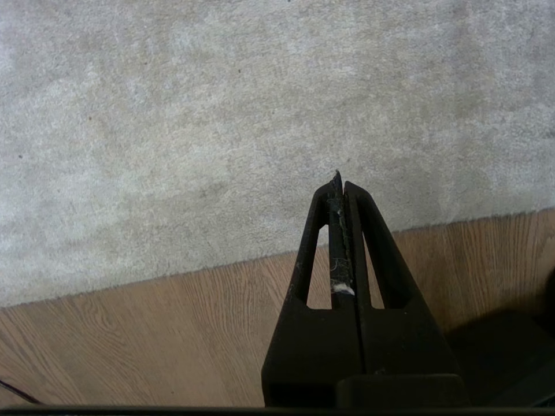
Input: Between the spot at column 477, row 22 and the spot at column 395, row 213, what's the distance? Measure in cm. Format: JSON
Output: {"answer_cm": 22.9}
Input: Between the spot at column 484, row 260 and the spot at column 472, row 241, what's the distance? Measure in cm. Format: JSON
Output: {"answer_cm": 3.7}
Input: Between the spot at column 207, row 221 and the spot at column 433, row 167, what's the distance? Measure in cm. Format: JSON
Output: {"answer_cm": 29.5}
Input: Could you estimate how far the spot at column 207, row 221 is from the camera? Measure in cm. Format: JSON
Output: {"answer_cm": 50.3}
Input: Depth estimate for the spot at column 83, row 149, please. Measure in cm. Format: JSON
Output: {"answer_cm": 48.4}
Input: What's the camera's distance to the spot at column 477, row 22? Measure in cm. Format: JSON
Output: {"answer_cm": 37.5}
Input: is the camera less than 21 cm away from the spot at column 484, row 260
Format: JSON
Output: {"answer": false}
